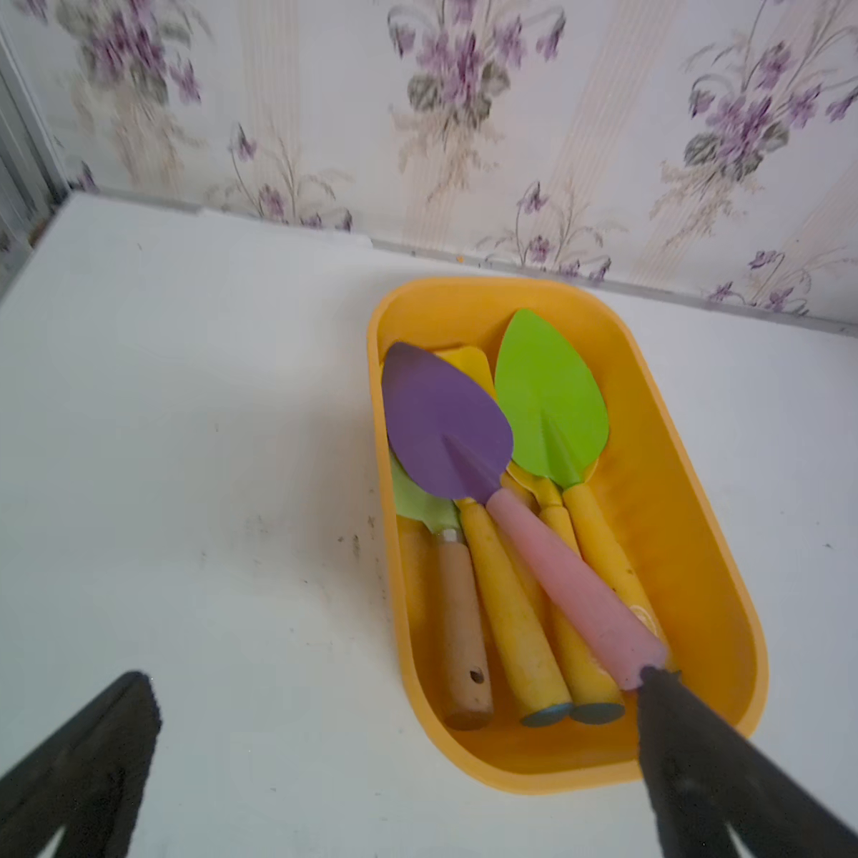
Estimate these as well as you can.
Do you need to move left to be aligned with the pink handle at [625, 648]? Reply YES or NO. NO
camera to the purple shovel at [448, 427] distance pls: approx. 0.293 m
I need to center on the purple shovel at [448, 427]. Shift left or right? right
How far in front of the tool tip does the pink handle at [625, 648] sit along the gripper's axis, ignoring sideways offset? approx. 0.078 m
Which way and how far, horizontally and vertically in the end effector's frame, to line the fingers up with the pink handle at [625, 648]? 0.092 m to the right and 0.083 m down
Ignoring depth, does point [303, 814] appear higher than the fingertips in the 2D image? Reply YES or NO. NO
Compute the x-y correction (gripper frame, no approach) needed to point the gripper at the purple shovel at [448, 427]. 0.026 m to the right and 0.046 m down
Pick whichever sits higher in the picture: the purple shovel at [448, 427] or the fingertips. the purple shovel at [448, 427]
